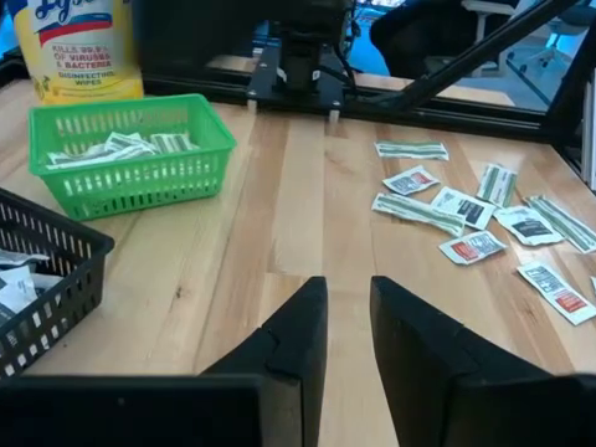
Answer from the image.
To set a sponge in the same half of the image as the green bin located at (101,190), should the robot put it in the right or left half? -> left
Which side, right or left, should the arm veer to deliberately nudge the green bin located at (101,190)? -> left
